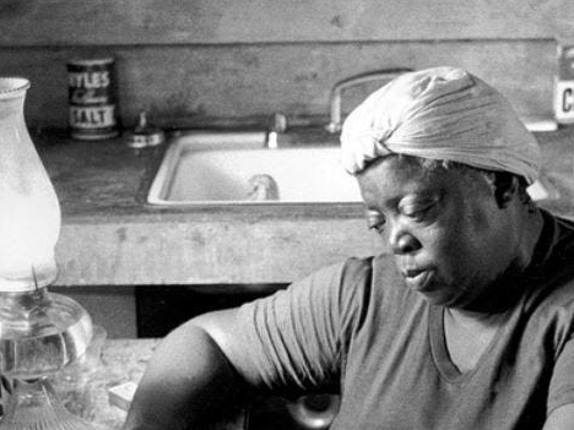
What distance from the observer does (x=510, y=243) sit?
1.42m

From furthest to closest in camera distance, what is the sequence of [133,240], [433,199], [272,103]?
[272,103] → [133,240] → [433,199]

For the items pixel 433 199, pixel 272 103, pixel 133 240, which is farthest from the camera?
pixel 272 103

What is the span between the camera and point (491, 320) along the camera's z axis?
145 centimetres

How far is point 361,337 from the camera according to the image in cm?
157

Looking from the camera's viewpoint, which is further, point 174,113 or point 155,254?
point 174,113

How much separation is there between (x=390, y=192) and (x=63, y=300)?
453 millimetres

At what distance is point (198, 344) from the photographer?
64.9 inches

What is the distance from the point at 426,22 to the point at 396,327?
117 cm

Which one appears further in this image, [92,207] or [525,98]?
[525,98]

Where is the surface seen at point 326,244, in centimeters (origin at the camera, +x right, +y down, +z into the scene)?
(7, 5, 205)

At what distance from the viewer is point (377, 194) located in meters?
1.39

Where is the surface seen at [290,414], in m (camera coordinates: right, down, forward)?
(0.01, 0.44, 2.50)

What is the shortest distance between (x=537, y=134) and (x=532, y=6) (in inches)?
11.0

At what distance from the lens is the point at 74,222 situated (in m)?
2.03

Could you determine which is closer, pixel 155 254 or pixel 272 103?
pixel 155 254

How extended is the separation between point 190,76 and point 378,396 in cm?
126

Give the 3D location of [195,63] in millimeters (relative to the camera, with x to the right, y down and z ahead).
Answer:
(-206, -342, 2582)

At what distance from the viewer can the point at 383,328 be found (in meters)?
1.56

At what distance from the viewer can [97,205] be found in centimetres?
210

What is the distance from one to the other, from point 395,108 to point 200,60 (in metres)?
1.29

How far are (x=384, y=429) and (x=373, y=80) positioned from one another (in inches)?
48.2

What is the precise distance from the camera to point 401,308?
1.56 metres
